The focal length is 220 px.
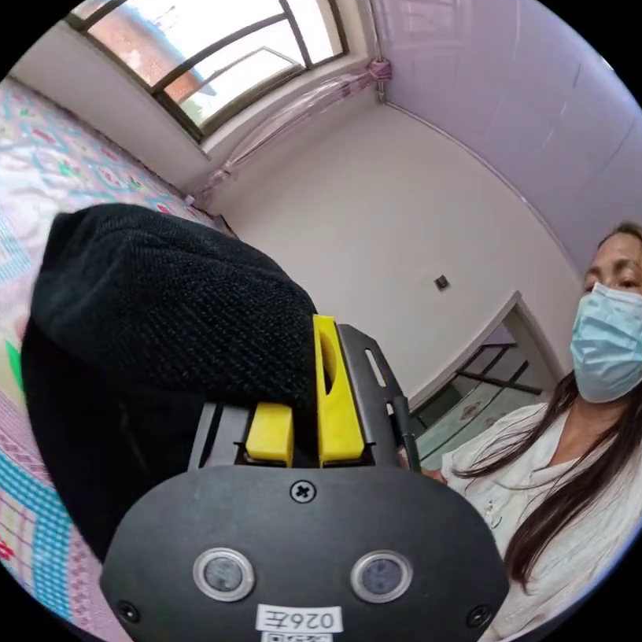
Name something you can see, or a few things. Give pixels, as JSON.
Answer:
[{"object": "window", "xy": [221, 24]}, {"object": "person", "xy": [583, 441]}, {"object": "black jacket", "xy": [167, 308]}]

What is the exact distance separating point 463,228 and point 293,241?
4.662 ft

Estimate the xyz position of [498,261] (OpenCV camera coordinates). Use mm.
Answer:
(1492, -498, 1476)

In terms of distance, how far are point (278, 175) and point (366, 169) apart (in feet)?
2.55

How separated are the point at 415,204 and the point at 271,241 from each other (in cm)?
123.5

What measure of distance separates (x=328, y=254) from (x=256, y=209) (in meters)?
0.78

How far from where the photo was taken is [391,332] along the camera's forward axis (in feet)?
5.47

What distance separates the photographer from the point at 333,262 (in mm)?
1712

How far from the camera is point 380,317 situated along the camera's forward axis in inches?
65.99

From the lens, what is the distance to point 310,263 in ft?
5.72

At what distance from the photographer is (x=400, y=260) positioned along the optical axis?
63.91 inches

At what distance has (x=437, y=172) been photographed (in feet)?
4.98

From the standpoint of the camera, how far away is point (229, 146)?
53.53 inches

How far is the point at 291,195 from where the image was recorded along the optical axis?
172.7 cm

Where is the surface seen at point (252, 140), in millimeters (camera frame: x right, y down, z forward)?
(-530, -1447, 1375)
